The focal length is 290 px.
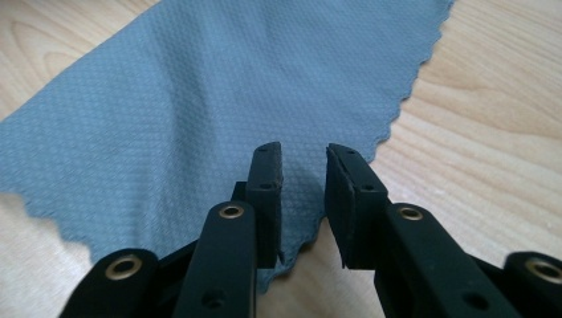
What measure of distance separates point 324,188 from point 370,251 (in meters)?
0.031

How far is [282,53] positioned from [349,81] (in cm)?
3.6

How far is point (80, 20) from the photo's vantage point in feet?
0.489

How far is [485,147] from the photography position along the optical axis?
5.00 inches

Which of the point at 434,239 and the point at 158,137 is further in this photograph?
the point at 158,137

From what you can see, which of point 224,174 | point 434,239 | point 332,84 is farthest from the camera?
point 332,84

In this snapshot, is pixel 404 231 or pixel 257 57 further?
pixel 257 57

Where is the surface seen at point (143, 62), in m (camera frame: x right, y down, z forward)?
(-0.062, -0.044, 0.131)

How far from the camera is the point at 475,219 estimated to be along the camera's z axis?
0.112m

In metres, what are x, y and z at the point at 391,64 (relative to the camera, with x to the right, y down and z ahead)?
(0.056, -0.048, 0.146)

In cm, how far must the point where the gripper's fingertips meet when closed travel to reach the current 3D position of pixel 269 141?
2.2

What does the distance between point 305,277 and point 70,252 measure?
0.082 meters

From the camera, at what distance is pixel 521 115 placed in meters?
0.136

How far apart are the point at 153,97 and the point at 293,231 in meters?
0.083

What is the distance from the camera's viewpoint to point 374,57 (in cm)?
14.7

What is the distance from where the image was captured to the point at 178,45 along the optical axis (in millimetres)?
138

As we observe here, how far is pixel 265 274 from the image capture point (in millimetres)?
98

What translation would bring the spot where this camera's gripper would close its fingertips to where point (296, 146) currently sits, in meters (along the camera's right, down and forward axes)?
(-0.002, -0.012, 0.009)

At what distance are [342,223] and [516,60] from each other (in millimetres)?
148

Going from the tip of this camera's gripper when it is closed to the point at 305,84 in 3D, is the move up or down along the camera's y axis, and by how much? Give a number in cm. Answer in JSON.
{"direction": "up", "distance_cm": 4.2}

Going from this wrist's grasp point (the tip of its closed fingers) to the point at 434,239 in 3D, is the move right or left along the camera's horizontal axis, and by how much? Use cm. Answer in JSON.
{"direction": "right", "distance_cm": 2.3}

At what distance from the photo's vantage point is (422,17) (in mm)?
163

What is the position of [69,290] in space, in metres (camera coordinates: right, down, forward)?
(-0.070, 0.044, 0.095)

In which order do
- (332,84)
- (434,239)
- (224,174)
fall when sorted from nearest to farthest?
(434,239) → (224,174) → (332,84)

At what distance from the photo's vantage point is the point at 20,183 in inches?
4.21

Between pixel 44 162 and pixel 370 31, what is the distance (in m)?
0.164
